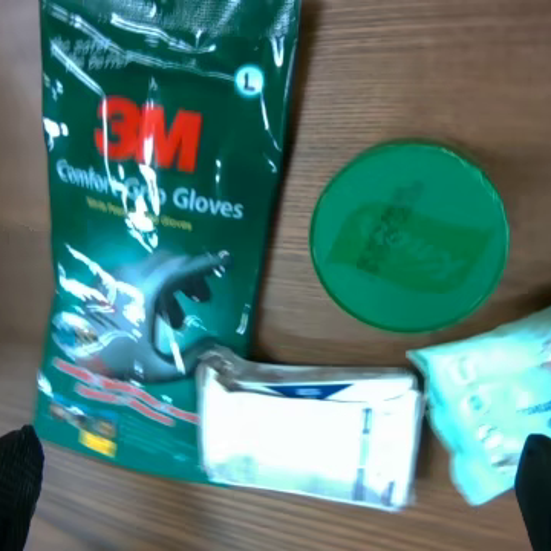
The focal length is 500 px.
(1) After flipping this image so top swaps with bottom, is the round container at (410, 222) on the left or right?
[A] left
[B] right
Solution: B
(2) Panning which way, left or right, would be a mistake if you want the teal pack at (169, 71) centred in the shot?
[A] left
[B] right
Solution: B
